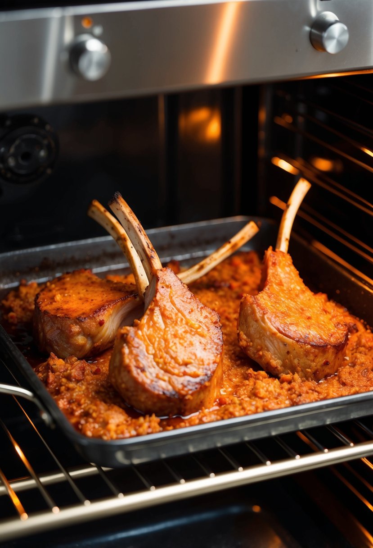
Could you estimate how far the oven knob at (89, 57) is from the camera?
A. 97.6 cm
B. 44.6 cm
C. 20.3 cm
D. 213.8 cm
A.
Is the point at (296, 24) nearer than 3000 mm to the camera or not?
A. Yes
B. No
A.
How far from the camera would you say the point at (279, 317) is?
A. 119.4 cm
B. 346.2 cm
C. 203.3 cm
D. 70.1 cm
A.
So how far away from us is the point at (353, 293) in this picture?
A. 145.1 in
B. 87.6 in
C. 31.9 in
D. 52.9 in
D.
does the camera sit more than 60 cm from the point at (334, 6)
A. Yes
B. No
A.
